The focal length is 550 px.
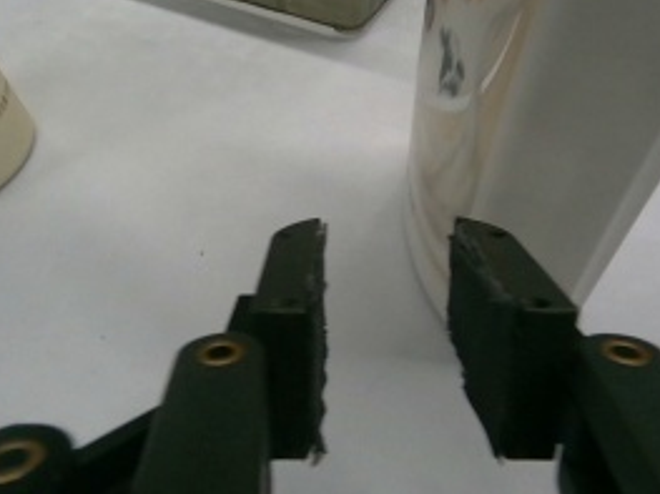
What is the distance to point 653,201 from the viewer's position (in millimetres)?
214

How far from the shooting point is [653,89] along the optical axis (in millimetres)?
101

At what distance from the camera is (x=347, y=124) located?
0.25 metres

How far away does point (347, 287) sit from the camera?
20.0cm

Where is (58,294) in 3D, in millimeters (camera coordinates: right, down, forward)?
(-100, 18, 204)

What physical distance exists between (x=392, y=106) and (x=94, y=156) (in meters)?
0.14

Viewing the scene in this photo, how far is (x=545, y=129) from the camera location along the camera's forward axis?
114 mm

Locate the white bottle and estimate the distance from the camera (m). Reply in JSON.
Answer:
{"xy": [573, 96], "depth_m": 0.107}

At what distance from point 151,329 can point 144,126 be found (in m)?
0.10

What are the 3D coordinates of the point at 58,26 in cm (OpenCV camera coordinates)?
(-15.0, -12.3, 30.1)

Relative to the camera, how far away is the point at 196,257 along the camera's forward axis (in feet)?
0.69

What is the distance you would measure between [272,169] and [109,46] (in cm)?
13.0

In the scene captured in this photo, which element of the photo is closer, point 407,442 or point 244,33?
point 407,442

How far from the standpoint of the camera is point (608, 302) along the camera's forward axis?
191mm

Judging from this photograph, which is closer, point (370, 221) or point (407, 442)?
point (407, 442)

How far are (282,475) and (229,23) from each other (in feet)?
0.76

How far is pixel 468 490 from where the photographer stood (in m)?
0.16

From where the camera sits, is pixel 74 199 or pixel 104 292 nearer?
pixel 104 292
